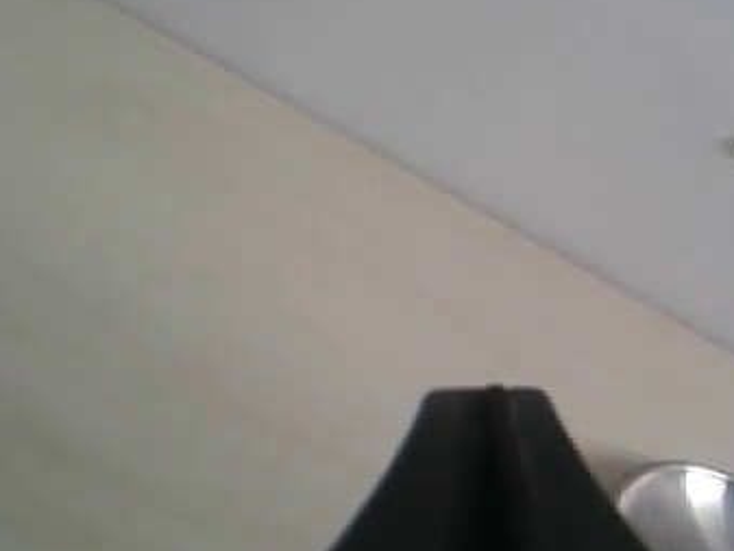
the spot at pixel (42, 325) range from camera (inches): 17.1
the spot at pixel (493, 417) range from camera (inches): 4.2
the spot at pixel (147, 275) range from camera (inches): 19.2
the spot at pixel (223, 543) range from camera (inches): 15.3
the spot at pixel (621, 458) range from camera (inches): 21.4
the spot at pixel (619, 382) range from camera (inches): 23.8
